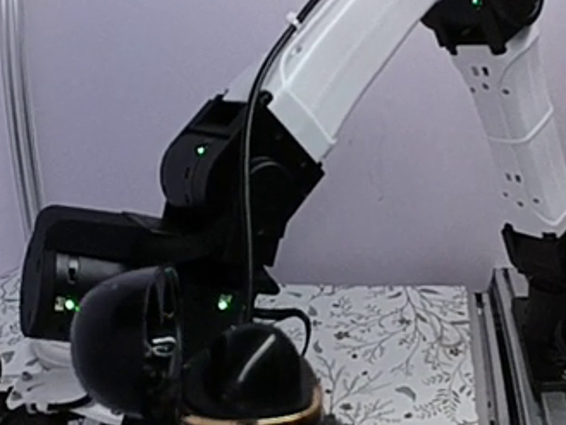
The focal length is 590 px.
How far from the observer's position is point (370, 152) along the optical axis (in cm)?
78.4

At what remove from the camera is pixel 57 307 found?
263 mm

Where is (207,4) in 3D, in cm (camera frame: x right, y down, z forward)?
(-10.5, -29.2, 78.3)

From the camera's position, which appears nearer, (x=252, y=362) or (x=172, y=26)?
(x=252, y=362)

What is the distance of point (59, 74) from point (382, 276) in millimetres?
590

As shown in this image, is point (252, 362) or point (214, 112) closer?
point (252, 362)

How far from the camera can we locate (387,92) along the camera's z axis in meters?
0.76

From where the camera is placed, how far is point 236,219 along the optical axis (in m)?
0.29

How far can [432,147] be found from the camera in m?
0.76

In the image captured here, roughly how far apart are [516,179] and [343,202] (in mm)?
363

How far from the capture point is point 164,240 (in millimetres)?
288

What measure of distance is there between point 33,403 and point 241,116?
0.21 metres

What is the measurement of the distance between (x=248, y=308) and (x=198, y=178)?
2.91 inches

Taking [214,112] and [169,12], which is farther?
[169,12]

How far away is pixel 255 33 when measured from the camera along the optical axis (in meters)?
0.78

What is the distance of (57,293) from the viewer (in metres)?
0.26

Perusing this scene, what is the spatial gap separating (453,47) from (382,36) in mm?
125

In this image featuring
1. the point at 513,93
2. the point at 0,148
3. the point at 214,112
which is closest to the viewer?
the point at 214,112

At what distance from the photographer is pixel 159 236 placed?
288mm

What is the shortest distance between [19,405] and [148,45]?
62.3 cm

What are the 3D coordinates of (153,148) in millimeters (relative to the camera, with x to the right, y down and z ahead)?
(-194, -95, 866)

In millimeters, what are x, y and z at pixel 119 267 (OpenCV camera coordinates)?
(-80, 28, 281)

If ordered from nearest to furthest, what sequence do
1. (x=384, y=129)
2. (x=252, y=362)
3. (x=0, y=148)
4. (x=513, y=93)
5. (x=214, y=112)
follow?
(x=252, y=362)
(x=214, y=112)
(x=513, y=93)
(x=384, y=129)
(x=0, y=148)
